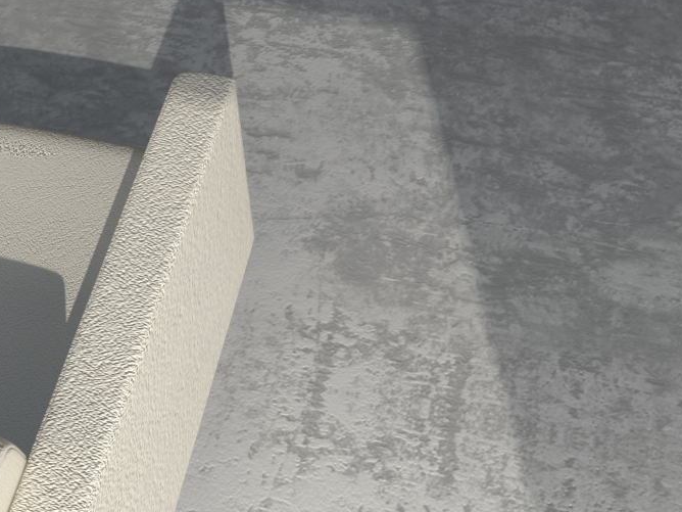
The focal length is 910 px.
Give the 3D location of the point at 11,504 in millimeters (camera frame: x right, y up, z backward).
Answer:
(-365, -275, -991)

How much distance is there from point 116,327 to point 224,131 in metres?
0.35

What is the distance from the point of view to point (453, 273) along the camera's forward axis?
183 centimetres

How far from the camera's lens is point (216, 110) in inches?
50.2

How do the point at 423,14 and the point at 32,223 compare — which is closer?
the point at 32,223

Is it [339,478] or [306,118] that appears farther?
[306,118]

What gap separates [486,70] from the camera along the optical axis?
2107 millimetres

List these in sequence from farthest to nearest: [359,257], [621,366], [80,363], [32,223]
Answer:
[359,257], [621,366], [32,223], [80,363]

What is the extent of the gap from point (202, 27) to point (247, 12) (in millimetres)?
114

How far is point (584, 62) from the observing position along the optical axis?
212 cm

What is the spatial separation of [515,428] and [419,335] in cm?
25

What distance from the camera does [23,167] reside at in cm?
148

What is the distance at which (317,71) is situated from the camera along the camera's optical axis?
2098 millimetres

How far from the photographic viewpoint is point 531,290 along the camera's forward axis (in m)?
1.81

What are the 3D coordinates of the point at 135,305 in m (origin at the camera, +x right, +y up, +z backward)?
(-0.25, -0.06, -1.11)

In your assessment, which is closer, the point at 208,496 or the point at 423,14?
the point at 208,496

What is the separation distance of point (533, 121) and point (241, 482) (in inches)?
40.3

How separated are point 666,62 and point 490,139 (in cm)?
48

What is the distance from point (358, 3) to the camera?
2.21 metres

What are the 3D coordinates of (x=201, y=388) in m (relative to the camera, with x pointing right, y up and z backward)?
(-0.22, -0.21, -1.45)

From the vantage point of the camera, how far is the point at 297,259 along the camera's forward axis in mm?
1839

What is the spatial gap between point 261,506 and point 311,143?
0.80 metres

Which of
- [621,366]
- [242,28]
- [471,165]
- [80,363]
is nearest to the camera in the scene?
[80,363]
